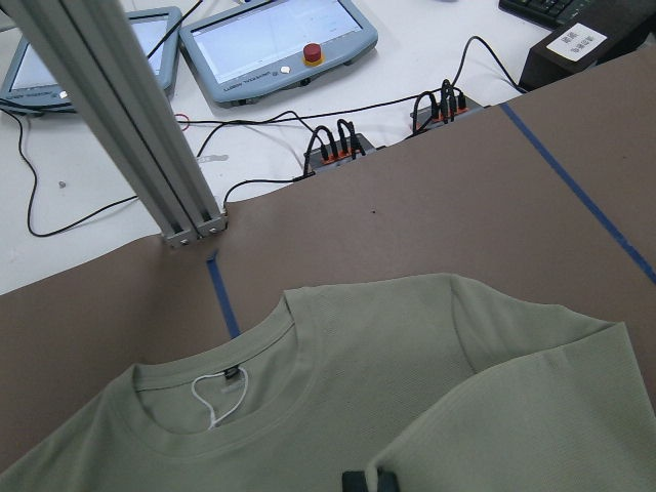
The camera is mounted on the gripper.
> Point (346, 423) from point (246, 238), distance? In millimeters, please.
Close to 222 mm.
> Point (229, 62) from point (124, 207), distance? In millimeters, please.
Close to 296 mm.
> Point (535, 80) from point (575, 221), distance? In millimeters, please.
Close to 312 mm.
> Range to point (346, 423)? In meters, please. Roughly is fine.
Looks like 0.41 m.
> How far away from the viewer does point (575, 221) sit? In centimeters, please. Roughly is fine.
50 cm, roughly.
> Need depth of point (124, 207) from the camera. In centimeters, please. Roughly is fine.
Somewhere near 69 cm.
